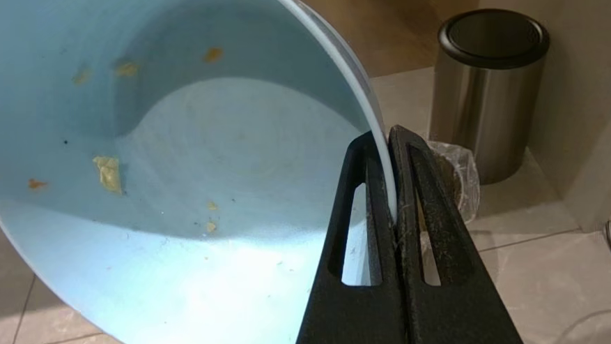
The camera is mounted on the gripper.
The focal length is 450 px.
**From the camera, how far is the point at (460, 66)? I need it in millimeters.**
790 mm or so.

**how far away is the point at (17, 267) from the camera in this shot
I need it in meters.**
I'd estimate 1.028 m.

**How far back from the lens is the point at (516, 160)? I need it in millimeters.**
942 mm from the camera.

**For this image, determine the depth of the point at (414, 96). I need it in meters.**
1.229 m or so.

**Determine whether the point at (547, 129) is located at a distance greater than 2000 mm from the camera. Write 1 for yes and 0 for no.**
0

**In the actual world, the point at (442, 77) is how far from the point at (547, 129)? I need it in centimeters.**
That's roughly 26.8 cm.

